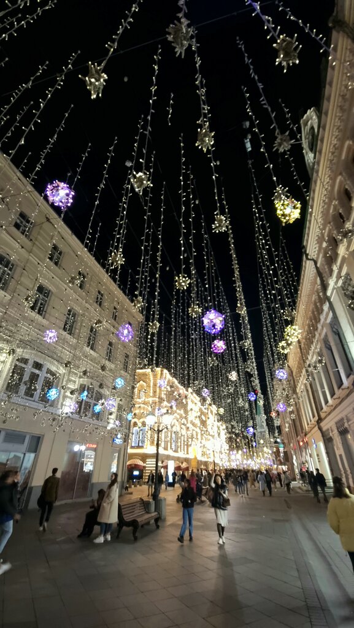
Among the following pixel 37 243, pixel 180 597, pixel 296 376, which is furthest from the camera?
pixel 296 376

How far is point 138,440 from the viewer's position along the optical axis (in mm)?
36031

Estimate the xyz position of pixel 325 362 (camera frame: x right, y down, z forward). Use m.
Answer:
(10.96, 3.60, 19.88)

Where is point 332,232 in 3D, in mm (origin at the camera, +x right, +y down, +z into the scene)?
(7731, -4080, 13406)

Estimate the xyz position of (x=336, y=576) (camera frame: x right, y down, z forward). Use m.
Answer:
(2.98, 4.90, 5.02)

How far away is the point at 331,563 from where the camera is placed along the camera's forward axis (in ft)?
19.0

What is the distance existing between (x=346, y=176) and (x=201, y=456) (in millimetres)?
54342

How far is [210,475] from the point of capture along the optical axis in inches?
763

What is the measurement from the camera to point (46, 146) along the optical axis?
1000 cm

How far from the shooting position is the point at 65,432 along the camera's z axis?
50.6 feet

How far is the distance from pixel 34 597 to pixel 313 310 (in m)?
20.9

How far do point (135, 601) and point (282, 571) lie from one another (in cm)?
309

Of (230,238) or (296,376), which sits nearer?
(230,238)

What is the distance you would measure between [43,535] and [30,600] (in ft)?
15.8

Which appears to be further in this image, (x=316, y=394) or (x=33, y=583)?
(x=316, y=394)

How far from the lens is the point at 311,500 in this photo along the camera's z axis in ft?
59.9

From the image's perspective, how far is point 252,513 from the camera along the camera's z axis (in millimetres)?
13250

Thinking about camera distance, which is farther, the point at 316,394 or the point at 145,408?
the point at 145,408

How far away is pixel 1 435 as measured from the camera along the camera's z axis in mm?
12305

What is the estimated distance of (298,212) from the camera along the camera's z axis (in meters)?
7.34

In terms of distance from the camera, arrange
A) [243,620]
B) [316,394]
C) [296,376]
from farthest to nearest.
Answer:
1. [296,376]
2. [316,394]
3. [243,620]

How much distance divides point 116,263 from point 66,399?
34.8 ft

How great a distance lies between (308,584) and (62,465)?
14.0m
